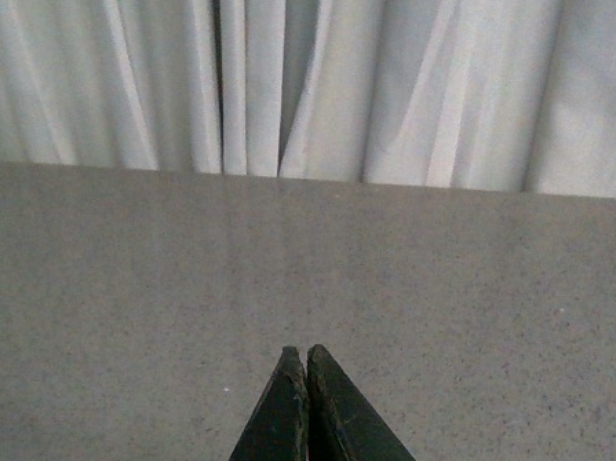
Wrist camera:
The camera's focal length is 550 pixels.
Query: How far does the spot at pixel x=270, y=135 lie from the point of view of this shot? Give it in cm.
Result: 65.1 cm
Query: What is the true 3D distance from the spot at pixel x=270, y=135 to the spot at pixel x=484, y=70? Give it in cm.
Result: 24.1 cm
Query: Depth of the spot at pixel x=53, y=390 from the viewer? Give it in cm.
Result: 38.0 cm
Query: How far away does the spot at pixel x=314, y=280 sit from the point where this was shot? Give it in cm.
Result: 50.2 cm
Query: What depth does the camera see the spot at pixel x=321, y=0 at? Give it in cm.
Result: 54.9 cm
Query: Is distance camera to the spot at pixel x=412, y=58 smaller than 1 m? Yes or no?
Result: yes
